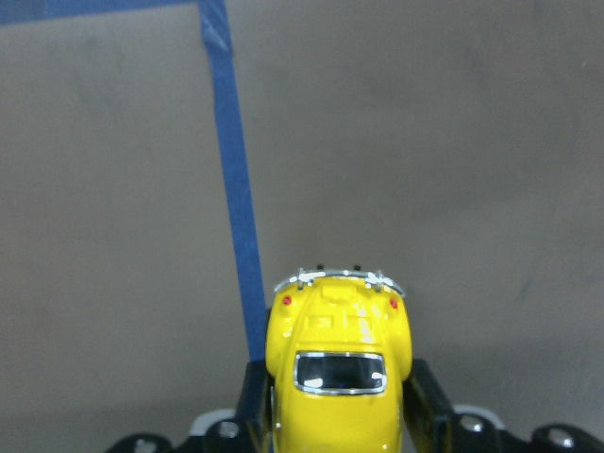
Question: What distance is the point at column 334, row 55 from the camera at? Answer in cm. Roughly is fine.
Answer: Around 17 centimetres

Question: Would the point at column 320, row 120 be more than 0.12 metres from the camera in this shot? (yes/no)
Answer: Yes

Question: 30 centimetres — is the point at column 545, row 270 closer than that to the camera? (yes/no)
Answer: Yes

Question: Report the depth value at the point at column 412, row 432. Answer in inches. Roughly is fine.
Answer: Around 6 inches

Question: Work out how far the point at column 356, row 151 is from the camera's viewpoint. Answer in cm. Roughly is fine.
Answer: Around 17 centimetres

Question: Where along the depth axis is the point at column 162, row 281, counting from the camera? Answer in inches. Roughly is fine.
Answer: Around 7 inches

